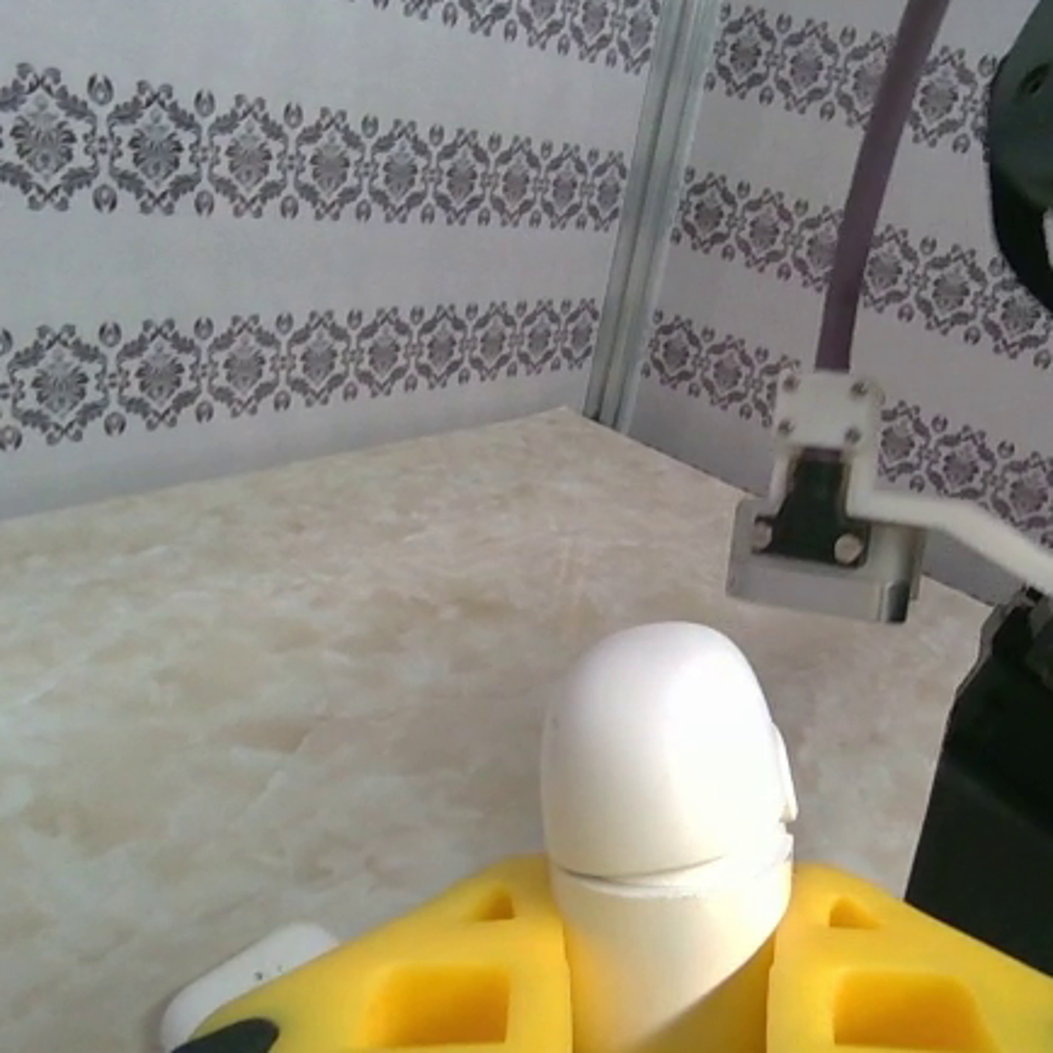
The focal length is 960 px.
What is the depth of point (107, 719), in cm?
41.9
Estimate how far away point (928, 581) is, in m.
0.76
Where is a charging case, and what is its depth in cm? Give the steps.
Position in the image: (658, 760)
Endpoints: (551, 886), (789, 886)
Size in pixels = 789 - 551 = 238 px
Actual size ≈ 1.9 cm
Distance = focal length × actual size / size in pixels = 960 × 1.9 / 238 = 7.7 cm
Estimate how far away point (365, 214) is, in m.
0.67
